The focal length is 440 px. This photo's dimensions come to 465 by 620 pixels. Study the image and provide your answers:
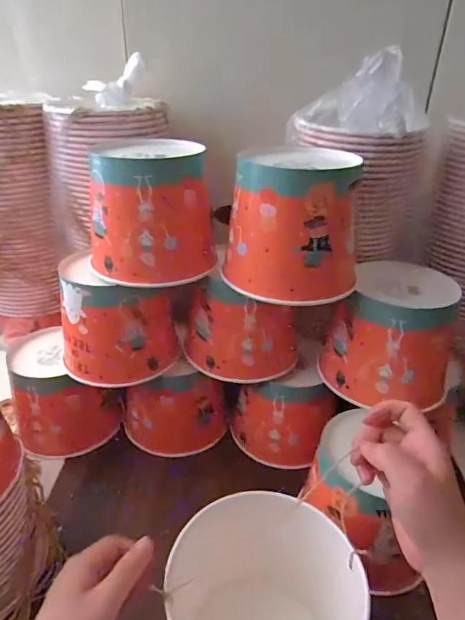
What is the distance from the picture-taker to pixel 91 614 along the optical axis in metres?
0.305

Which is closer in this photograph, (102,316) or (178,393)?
(102,316)

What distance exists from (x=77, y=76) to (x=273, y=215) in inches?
67.92

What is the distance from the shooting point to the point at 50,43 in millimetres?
1715

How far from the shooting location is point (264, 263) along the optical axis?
463mm

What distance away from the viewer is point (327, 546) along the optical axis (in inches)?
15.85

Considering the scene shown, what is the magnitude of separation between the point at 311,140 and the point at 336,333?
0.237 metres

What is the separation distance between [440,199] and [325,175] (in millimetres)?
307

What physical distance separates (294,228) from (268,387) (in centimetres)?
23.2

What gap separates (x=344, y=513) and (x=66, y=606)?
0.279 metres

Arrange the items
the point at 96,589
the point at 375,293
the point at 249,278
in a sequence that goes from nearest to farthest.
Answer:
1. the point at 96,589
2. the point at 249,278
3. the point at 375,293

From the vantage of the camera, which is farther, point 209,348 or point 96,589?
point 209,348

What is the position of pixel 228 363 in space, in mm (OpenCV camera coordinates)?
(-5, 69, 563)

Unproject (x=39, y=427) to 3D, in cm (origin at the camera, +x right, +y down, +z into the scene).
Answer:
(-27.0, 16.4, 60.4)

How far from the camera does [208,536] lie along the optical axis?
1.383ft

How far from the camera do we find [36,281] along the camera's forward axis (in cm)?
70.5

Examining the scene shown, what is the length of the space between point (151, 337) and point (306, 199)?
0.257m

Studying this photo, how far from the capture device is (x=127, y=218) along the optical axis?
0.478m

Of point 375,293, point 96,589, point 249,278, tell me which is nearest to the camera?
point 96,589

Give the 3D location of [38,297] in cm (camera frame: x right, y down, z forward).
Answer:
(-32.1, -2.0, 72.4)

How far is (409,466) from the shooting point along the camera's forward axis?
0.302 metres

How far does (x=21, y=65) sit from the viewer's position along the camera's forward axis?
1.708 metres
